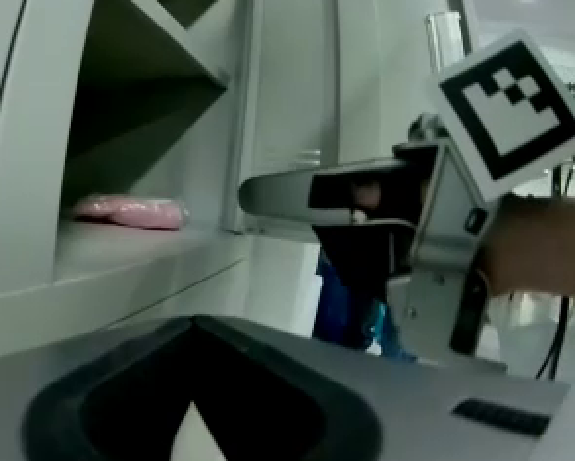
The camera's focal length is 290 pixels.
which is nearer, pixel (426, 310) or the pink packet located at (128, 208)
Pixel (426, 310)
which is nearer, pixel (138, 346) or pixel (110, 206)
Pixel (138, 346)
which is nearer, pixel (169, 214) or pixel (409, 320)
Pixel (409, 320)
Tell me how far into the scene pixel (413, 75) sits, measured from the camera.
30.1 centimetres
